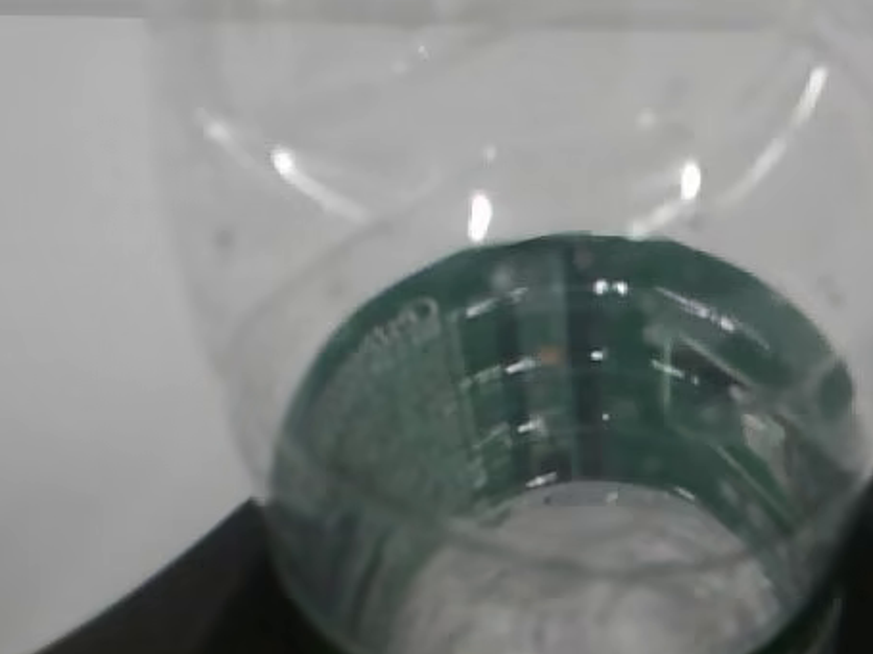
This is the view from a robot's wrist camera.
Q: Along the line the hand is pointing, how far ahead of the fingertips does the bottle at (x=668, y=33) lie in m?
A: 0.267
Q: You're trying to reach the bottle at (x=668, y=33). Move left or right?
A: right
